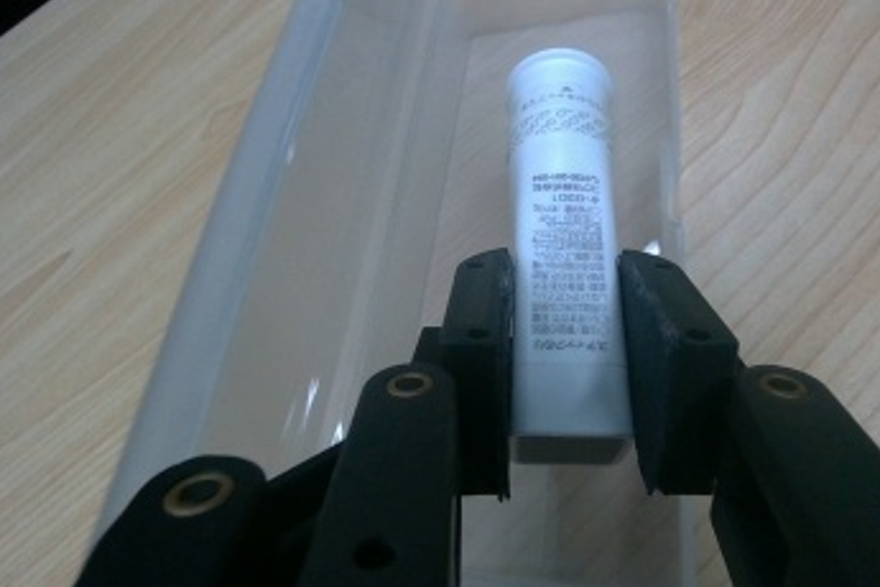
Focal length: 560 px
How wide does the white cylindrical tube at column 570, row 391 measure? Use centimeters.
1.8 cm
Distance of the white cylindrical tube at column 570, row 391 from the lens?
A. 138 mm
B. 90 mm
B.
